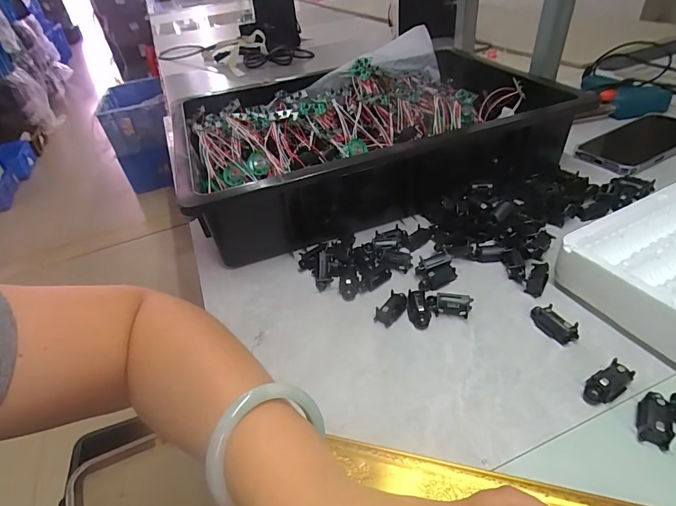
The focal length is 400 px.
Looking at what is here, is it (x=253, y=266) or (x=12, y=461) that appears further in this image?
(x=12, y=461)

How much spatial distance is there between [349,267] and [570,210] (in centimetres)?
23.7

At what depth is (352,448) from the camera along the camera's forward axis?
242mm

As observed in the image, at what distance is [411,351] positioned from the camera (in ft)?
1.020

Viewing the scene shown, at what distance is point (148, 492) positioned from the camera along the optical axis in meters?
0.761

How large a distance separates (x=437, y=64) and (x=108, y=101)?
8.045 ft

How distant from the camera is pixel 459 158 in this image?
429 mm

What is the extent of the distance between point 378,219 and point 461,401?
225 mm

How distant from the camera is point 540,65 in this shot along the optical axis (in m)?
0.582

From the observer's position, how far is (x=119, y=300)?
28.8 cm

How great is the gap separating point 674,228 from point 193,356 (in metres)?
0.400

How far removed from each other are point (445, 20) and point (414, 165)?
38.59 inches

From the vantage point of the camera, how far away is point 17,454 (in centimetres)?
62.4

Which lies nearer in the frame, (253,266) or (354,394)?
(354,394)

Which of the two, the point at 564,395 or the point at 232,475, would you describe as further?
the point at 564,395

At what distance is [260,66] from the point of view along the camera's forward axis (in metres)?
1.170

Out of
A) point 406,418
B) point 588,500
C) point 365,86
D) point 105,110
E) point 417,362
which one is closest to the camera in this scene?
point 588,500

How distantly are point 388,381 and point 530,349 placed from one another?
111 millimetres

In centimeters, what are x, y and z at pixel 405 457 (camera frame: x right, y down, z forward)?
(4.0, 12.0, 23.6)

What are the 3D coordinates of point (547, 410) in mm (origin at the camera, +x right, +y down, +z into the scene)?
(137, 103, 262)

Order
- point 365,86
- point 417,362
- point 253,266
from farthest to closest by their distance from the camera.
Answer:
1. point 365,86
2. point 253,266
3. point 417,362

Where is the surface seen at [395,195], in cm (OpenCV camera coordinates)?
(6.5, -6.6, 45.4)

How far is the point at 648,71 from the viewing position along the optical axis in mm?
767
